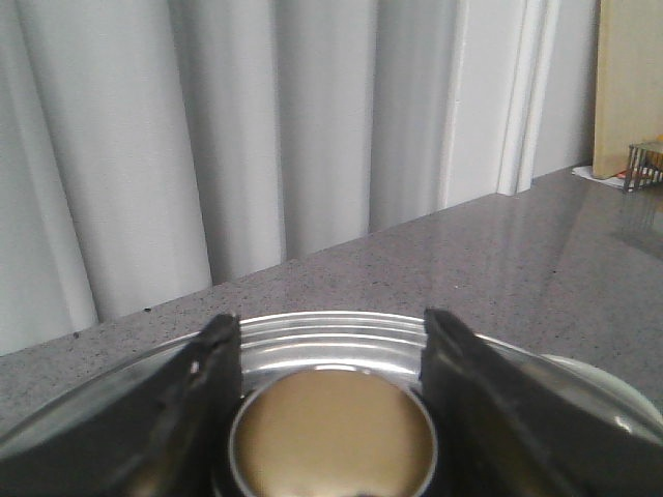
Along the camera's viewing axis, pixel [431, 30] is 63.7 cm out.
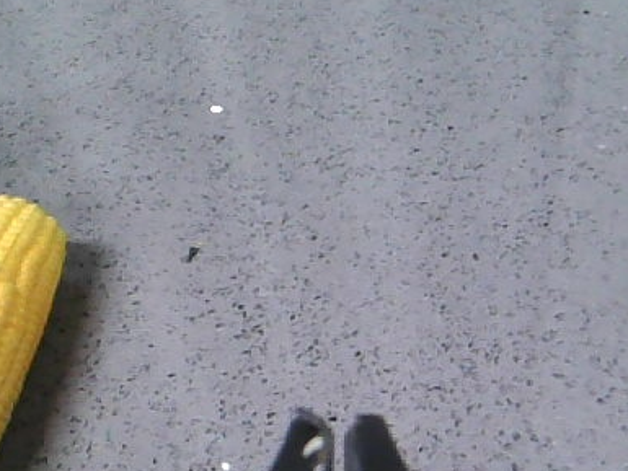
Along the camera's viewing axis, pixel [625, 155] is 33.4 cm out.
